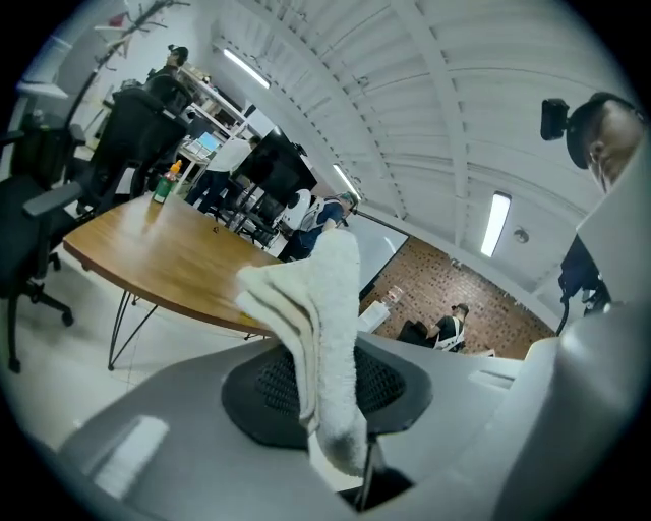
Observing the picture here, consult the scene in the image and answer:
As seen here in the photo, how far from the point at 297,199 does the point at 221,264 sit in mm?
1165

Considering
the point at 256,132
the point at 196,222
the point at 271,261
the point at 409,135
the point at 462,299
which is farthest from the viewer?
the point at 256,132

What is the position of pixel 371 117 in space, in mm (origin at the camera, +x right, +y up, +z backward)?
(717, 2196, -1855)

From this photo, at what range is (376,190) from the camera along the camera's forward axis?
384.1cm

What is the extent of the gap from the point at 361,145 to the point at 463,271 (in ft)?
10.325

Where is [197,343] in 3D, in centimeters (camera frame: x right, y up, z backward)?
(-104.9, -70.4, -94.7)

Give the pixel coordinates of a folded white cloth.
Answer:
(322,326)

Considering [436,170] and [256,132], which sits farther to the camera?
[256,132]

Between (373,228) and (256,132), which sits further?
(256,132)

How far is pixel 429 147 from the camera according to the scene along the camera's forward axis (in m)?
1.623

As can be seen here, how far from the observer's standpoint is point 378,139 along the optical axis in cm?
222.0

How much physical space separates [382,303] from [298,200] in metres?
2.364

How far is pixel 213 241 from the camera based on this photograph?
1.742 ft

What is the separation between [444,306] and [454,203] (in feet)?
5.962

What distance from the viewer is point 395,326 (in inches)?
103.96

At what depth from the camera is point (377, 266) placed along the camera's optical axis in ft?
5.615

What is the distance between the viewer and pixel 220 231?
0.641 metres

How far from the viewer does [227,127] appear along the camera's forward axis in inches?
89.28
